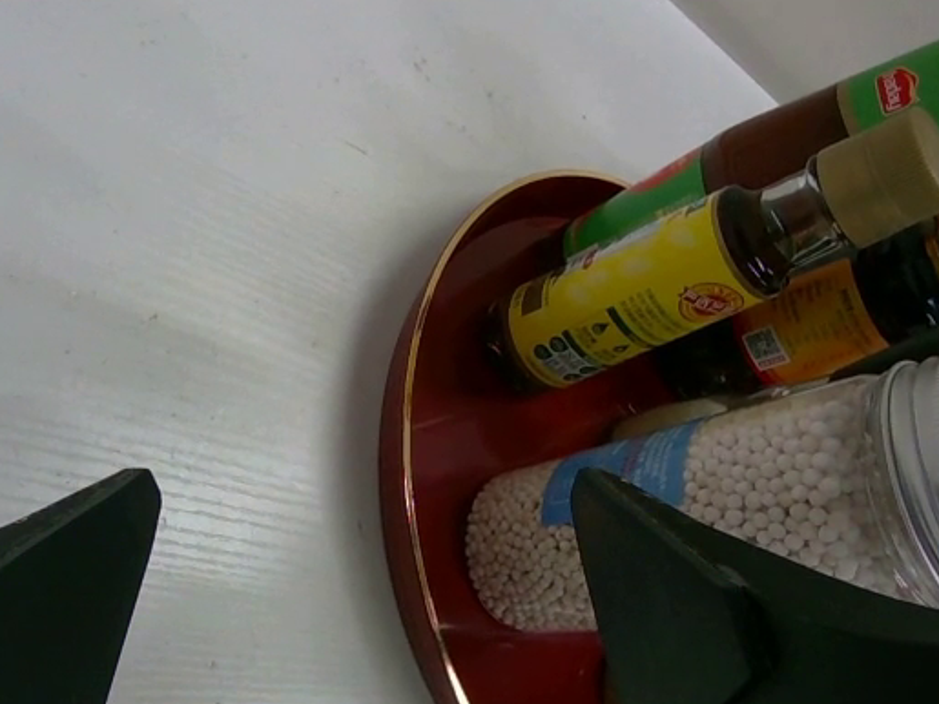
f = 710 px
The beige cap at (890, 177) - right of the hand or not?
yes
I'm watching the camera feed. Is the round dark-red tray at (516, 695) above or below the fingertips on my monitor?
below
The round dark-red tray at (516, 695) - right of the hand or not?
yes
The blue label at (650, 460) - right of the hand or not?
yes
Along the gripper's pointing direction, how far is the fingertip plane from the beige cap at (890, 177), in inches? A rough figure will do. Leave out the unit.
3
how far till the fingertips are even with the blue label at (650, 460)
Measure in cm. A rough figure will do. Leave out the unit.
3
